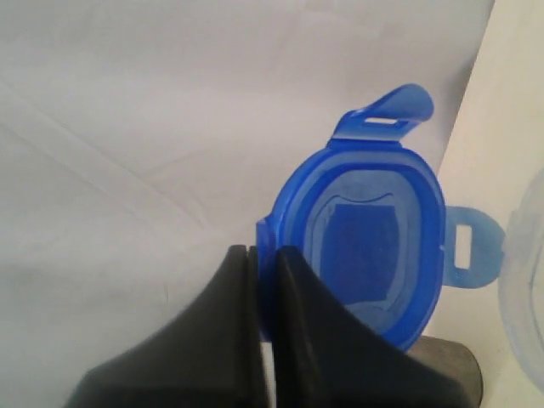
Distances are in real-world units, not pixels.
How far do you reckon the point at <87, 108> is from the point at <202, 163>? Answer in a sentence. Going straight from the point at <87, 108> to the point at <202, 163> covers 12 cm.
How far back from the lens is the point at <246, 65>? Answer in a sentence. From the viewpoint of this photo, the point at <246, 65> is 41 cm away.
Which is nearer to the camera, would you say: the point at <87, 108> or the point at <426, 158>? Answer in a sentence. From the camera's viewpoint, the closer of the point at <87, 108> and the point at <426, 158> is the point at <87, 108>.
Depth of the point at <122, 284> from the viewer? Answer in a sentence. The image puts the point at <122, 284> at a depth of 43 cm.
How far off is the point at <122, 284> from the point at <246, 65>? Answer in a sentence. The real-world distance between the point at <246, 65> and the point at <122, 284> is approximately 25 cm.
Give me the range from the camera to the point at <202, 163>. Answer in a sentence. The distance from the camera to the point at <202, 163> comes out to 42 cm.
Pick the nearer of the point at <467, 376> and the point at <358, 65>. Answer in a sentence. In this photo, of the point at <467, 376> and the point at <358, 65>, the one closer to the camera is the point at <467, 376>.
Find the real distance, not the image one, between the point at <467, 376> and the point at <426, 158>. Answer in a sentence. Taking depth into account, the point at <467, 376> and the point at <426, 158> are 22 cm apart.
